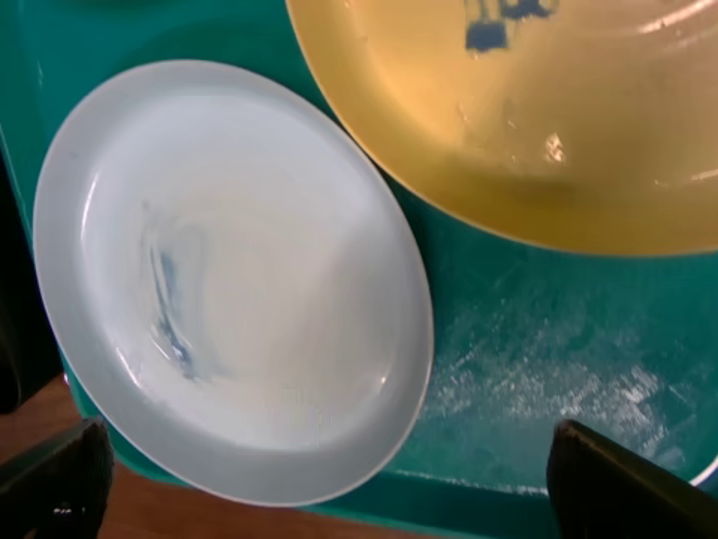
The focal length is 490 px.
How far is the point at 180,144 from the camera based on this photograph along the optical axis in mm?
192

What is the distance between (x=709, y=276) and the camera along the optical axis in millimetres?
152

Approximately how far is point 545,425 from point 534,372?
22 millimetres

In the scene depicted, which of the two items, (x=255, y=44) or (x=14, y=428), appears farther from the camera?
(x=14, y=428)

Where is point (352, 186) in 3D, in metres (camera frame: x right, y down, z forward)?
(-0.003, -0.030, 0.176)

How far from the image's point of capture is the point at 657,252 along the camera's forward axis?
5.17 inches

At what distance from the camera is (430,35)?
15.1 centimetres

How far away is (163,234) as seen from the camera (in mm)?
209

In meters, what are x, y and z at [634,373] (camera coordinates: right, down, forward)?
(0.091, 0.035, 0.166)

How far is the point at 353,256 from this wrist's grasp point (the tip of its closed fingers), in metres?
0.097

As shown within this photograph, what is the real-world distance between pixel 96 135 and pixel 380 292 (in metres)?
0.135

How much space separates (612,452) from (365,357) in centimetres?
12.2

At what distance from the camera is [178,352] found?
0.227m

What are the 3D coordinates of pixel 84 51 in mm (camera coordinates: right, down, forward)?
(-116, -92, 196)

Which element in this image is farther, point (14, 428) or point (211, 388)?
point (14, 428)

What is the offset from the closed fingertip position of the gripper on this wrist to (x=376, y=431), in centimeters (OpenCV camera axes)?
(1.3, 3.0, 10.0)

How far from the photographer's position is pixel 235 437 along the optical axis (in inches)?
9.13

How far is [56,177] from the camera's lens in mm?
201

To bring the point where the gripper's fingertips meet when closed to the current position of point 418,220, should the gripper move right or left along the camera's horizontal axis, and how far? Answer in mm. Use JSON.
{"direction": "right", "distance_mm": 27}

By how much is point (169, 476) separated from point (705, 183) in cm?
25.6

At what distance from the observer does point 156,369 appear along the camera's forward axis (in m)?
0.236

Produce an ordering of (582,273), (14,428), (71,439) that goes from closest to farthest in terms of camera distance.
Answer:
(71,439) → (582,273) → (14,428)

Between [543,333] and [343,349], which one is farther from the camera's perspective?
[343,349]

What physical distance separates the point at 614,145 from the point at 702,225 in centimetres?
3.2

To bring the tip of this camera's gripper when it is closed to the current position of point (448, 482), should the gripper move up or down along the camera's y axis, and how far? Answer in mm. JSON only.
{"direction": "down", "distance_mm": 53}

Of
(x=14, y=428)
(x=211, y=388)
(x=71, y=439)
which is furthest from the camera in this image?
(x=14, y=428)

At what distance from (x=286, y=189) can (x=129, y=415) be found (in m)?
0.146
